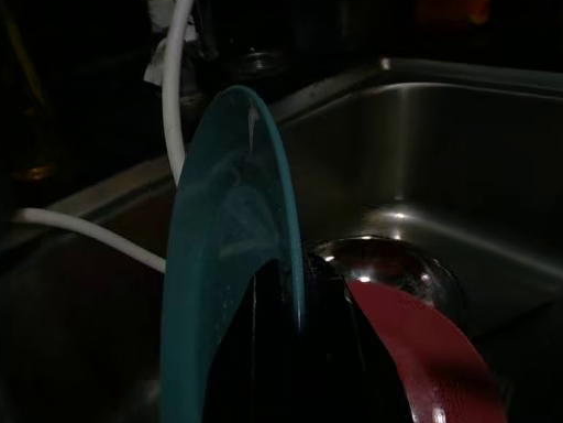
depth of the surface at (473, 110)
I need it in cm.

49.4 cm

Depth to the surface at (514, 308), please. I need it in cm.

46.1 cm

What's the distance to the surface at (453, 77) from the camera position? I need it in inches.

20.2 in

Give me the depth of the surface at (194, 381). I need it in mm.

195 mm

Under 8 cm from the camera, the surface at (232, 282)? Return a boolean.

False

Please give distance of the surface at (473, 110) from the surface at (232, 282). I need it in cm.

41.2 cm

